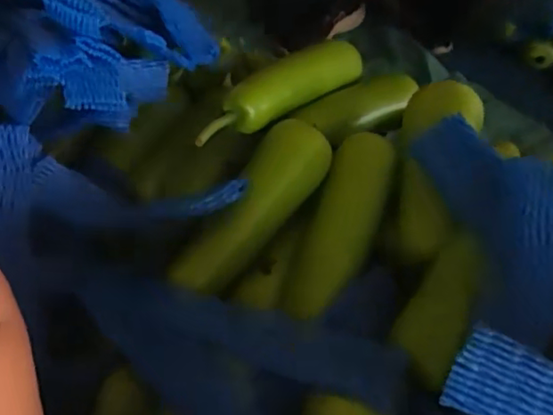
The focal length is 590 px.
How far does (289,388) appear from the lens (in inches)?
18.37

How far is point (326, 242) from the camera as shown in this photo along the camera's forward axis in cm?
60.6

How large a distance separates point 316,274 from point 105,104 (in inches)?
10.19

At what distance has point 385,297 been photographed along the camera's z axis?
1.809 feet

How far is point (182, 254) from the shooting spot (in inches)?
23.36

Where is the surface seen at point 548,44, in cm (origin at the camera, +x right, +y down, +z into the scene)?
(46.6, -29.0, 109.6)

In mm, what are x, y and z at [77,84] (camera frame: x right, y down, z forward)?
(-184, -113, 512)

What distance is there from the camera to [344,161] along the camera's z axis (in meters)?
0.624

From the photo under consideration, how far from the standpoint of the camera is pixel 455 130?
550 millimetres

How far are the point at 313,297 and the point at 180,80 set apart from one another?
0.379m

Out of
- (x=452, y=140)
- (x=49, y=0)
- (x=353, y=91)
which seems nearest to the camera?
(x=49, y=0)

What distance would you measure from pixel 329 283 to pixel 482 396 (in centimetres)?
22.4

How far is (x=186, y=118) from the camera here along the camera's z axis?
739mm

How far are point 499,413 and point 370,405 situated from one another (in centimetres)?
10.3

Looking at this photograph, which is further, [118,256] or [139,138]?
[139,138]

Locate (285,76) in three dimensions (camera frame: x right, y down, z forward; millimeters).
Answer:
(8, -143, 633)

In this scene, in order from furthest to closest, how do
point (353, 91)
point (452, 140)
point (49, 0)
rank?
point (353, 91), point (452, 140), point (49, 0)

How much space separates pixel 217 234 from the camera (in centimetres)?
59.9

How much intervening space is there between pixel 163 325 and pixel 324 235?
0.188 meters

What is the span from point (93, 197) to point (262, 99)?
203 millimetres

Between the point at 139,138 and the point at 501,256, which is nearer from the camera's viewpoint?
the point at 501,256

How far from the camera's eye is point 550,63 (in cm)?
111.3

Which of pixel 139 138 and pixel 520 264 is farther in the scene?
pixel 139 138
